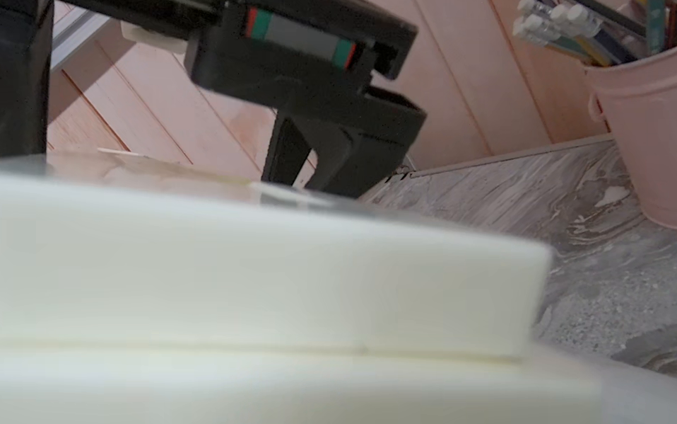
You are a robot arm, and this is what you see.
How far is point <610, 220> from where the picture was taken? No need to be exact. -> About 39 centimetres from the camera.
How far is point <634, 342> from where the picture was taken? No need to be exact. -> About 30 centimetres from the camera.
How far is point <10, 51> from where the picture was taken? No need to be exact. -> About 10 centimetres from the camera.
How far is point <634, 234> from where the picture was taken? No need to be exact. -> About 37 centimetres from the camera.
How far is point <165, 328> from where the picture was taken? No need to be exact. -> About 4 centimetres from the camera.
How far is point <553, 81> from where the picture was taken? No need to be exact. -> About 57 centimetres from the camera.
